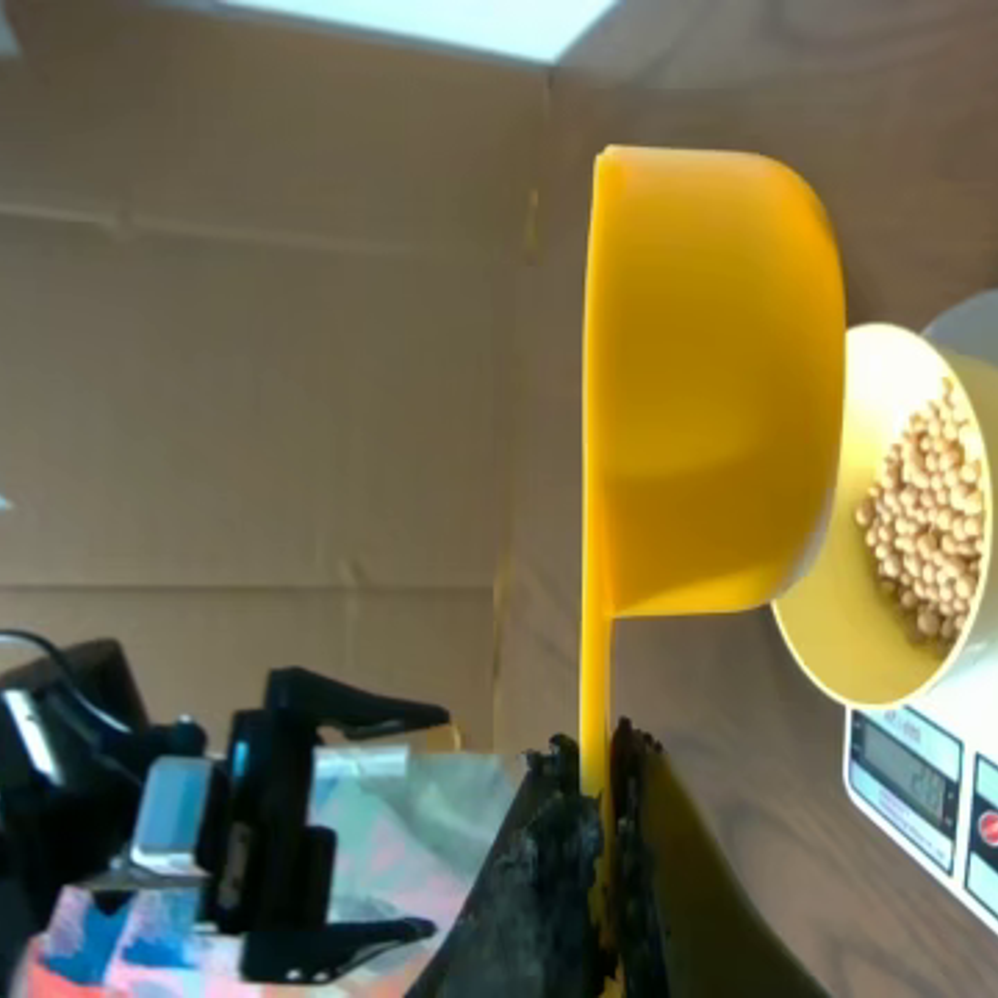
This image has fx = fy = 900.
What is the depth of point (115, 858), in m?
0.448
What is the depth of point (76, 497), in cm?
95.5
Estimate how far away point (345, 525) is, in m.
1.038
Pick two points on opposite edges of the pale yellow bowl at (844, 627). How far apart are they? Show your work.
True span ~ 10.4 cm
Edges: (894, 703), (986, 363)
Span in the image = sqrt((986 - 894)**2 + (703 - 363)**2) = 352 px
